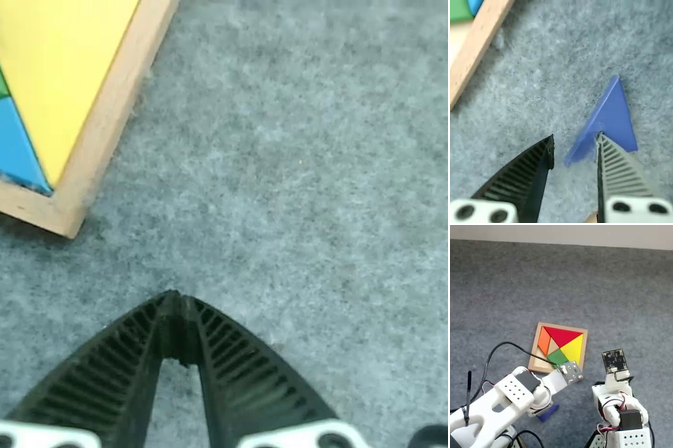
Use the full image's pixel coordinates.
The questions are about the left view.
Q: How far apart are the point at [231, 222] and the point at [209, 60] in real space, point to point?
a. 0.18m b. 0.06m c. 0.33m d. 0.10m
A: b.
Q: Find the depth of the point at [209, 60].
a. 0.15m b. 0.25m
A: a.
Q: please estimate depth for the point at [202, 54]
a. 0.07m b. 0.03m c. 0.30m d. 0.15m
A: d.
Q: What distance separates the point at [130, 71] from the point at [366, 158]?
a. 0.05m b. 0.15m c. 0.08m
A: c.
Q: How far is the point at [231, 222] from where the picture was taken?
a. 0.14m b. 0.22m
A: a.
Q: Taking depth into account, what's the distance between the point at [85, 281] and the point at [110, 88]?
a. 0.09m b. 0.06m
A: b.
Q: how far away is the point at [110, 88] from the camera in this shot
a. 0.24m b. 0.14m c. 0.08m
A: b.
